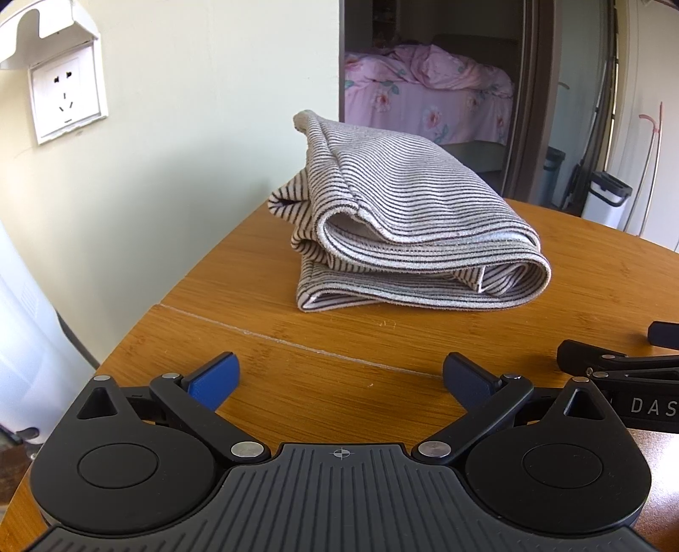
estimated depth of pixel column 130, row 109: 28.1 centimetres
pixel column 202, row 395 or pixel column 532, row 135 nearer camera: pixel column 202, row 395
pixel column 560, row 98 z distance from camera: 118.5 centimetres
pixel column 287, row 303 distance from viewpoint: 18.7 centimetres
